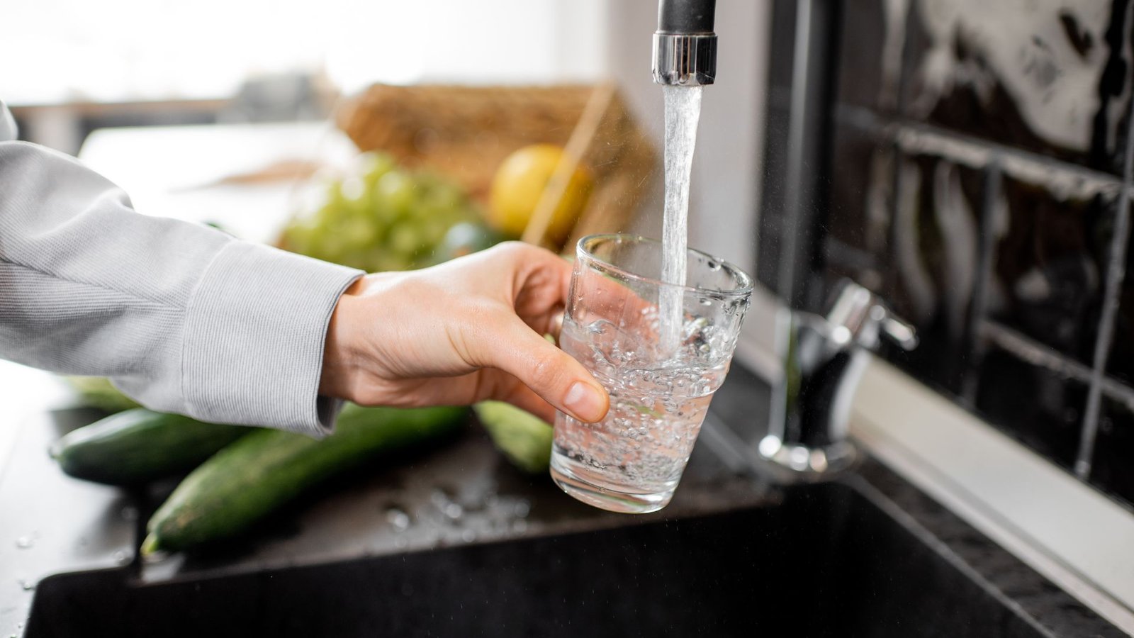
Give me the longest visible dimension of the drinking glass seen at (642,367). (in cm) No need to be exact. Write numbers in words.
Ten centimetres.

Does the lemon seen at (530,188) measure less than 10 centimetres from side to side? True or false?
True.

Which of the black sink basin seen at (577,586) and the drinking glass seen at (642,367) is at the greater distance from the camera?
The black sink basin.

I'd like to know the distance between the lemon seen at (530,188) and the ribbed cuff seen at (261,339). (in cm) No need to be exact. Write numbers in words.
Forty centimetres.

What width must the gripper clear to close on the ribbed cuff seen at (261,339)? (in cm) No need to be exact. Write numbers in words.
Seven centimetres.

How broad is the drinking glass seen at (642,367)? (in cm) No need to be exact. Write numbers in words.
Six centimetres.

